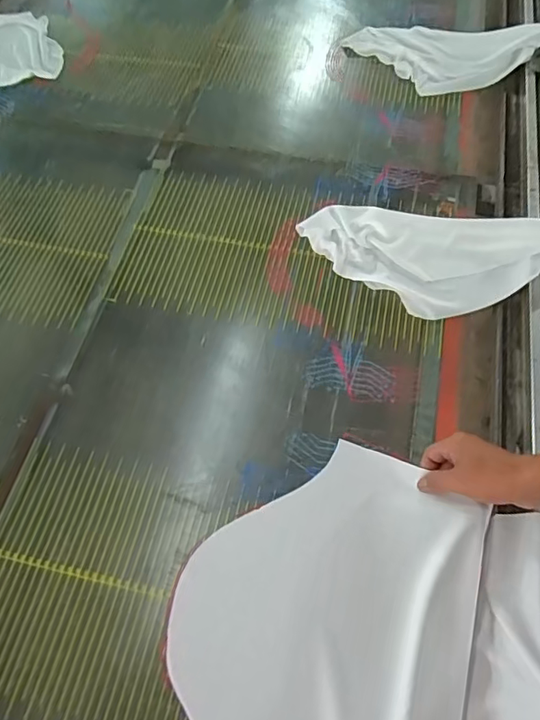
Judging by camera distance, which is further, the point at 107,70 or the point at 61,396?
the point at 107,70

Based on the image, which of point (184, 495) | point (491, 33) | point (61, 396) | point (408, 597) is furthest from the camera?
point (491, 33)

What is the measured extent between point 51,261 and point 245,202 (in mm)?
322

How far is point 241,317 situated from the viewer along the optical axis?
0.733 m

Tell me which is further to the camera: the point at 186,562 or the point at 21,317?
the point at 21,317

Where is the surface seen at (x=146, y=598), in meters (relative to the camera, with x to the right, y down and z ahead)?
(-0.137, 0.265, 0.591)

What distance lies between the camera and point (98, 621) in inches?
23.00

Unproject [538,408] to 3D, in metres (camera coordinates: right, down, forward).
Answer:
(0.331, 0.060, 0.629)

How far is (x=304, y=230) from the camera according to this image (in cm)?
79.6

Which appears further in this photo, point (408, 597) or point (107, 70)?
point (107, 70)

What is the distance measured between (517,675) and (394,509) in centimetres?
18.8

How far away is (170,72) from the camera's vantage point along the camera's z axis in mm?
991

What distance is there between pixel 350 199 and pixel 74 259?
1.492 ft

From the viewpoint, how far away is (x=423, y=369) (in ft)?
2.269

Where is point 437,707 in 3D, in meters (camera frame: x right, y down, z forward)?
(0.168, 0.346, 0.532)

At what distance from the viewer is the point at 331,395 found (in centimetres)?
68.1

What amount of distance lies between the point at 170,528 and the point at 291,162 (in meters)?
0.623

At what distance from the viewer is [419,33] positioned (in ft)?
3.203

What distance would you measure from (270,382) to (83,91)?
0.766m

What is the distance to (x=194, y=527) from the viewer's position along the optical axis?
2.031ft

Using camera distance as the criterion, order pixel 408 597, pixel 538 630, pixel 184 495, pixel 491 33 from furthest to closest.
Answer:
pixel 491 33
pixel 184 495
pixel 408 597
pixel 538 630

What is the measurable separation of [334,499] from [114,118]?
777 millimetres

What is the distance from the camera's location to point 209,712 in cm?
54.0
